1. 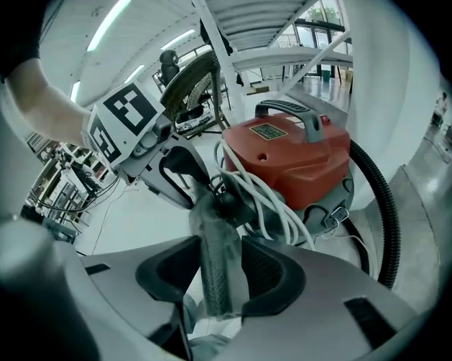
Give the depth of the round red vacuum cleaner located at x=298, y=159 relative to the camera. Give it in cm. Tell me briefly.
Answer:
Around 11.2 centimetres.
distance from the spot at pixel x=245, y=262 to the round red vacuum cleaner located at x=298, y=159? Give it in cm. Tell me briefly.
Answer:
Estimated: 12.3 centimetres.
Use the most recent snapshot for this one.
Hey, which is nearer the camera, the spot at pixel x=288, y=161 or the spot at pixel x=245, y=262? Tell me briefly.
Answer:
Pretty sure it's the spot at pixel x=245, y=262.
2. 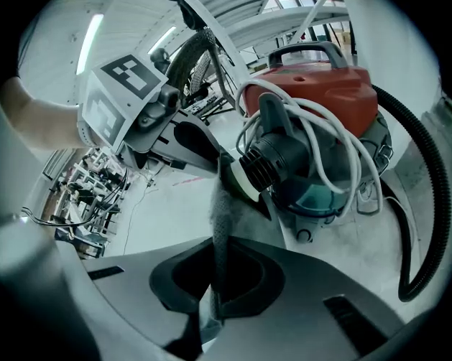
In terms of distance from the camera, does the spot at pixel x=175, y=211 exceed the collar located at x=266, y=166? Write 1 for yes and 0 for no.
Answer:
1
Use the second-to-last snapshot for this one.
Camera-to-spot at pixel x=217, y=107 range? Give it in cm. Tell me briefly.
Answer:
46.8 centimetres, roughly.
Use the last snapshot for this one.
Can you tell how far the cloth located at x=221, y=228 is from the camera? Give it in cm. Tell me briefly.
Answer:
I'd say 9.7 centimetres.
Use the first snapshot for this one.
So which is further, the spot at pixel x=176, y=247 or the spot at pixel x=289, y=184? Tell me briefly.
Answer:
That would be the spot at pixel x=289, y=184.
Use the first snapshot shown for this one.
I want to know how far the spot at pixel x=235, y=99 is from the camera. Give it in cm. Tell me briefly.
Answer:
The depth is 34.3 centimetres.
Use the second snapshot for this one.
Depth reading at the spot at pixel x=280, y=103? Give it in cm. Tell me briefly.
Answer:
Depth: 7.8 centimetres.
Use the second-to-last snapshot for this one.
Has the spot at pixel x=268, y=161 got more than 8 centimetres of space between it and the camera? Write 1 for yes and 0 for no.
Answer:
1
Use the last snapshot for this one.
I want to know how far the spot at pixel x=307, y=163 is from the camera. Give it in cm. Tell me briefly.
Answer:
It's roughly 11.3 centimetres from the lens.
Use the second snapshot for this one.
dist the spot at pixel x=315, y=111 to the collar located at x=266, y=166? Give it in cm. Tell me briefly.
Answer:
7.6 centimetres
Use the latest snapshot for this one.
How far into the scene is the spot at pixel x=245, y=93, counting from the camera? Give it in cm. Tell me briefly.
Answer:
Estimated at 13.8 centimetres.
